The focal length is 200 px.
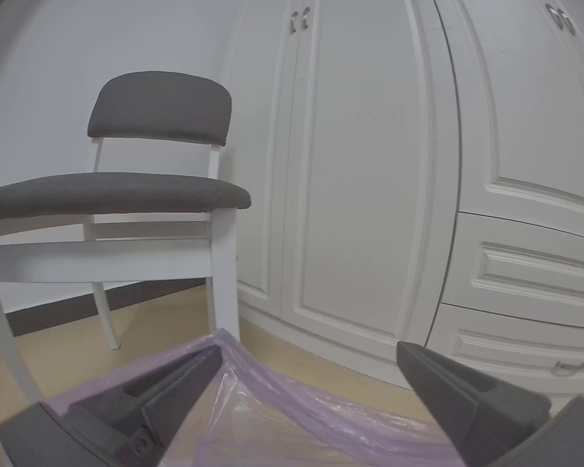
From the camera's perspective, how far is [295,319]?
53.7cm

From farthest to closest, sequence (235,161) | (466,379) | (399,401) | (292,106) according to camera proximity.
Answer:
(235,161) → (292,106) → (399,401) → (466,379)

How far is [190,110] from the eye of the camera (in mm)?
443

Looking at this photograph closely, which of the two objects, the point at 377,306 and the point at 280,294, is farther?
the point at 280,294

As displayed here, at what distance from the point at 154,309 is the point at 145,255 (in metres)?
0.741

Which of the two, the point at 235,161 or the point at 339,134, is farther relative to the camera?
the point at 235,161

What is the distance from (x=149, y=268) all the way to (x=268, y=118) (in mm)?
541

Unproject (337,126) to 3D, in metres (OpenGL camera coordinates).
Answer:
(0.104, 0.253, -0.424)

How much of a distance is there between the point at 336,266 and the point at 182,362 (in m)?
0.420

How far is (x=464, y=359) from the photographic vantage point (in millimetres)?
275

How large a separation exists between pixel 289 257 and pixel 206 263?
357 millimetres

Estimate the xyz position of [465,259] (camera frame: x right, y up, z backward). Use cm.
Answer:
(32.6, -4.3, -28.5)

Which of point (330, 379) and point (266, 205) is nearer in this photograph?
point (330, 379)

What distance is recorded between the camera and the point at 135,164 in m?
0.673

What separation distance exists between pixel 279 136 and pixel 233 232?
16.87 inches

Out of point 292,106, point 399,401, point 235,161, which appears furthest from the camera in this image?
point 235,161

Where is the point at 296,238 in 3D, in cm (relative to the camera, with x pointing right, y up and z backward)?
(1.2, -1.3, -51.5)

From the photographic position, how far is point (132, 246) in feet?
0.505

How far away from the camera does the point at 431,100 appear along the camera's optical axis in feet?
0.980

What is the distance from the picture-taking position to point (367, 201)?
0.400 meters

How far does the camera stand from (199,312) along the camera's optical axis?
2.335 ft

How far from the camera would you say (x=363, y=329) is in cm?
42.2

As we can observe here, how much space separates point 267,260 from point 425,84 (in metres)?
0.600
